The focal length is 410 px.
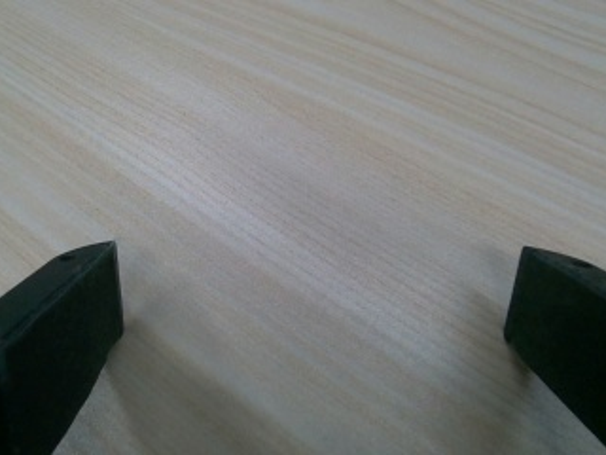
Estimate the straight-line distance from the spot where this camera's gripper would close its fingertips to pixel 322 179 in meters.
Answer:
0.023

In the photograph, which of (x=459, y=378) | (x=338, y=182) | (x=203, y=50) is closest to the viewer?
(x=459, y=378)

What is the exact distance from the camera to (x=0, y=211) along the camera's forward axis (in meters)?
0.109

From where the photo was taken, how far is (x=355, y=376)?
9.7 centimetres

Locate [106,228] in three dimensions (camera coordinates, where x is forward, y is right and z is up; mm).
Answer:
(109, -54, 0)

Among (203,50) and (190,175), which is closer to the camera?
(190,175)

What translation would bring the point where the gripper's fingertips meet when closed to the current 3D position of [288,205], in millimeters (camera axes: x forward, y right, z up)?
(3, -4, 13)

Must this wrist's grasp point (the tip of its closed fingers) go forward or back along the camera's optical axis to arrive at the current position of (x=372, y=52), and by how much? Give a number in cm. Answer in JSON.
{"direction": "forward", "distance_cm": 3.3}

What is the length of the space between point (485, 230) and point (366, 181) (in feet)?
0.115

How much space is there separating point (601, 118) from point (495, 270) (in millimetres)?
69

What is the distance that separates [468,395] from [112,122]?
4.90 inches

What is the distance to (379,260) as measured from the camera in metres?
0.110

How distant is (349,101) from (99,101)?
0.081 metres

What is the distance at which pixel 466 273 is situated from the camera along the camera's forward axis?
0.111 meters

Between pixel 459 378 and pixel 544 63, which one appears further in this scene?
pixel 544 63

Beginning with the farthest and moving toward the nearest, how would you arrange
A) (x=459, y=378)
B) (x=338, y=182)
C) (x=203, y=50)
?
(x=203, y=50), (x=338, y=182), (x=459, y=378)

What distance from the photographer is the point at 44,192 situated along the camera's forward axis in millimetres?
113

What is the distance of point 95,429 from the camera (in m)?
0.087

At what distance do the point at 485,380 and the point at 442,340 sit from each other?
0.013m

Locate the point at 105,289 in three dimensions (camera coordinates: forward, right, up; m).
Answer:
(0.074, -0.037, -0.011)

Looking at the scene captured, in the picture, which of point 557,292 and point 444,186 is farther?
point 444,186

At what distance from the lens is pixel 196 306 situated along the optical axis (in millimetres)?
101

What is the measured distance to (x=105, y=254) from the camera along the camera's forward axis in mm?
73

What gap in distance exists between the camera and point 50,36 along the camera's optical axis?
14.1 centimetres

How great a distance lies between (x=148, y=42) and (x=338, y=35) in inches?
2.67

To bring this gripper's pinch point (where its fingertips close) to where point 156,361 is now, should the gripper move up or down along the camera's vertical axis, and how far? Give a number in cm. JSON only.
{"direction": "down", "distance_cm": 2.5}

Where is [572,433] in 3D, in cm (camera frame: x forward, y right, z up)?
(9.5, 5.9, -4.6)
